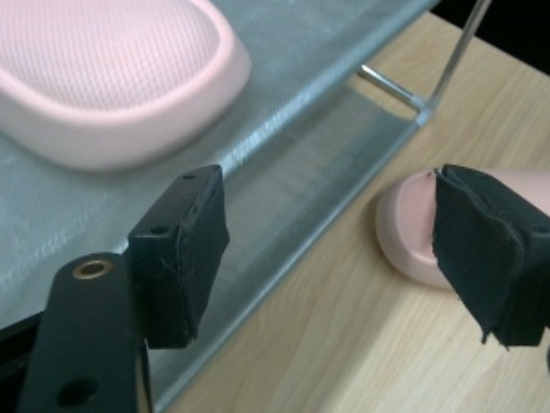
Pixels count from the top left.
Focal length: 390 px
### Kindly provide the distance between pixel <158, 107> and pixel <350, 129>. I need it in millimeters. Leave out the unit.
292

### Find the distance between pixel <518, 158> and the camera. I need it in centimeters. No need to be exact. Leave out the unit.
38

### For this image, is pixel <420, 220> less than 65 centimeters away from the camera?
yes

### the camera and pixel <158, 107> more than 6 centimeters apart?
yes

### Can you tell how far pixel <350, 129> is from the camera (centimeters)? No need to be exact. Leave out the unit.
39

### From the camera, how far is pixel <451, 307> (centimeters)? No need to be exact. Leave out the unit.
30

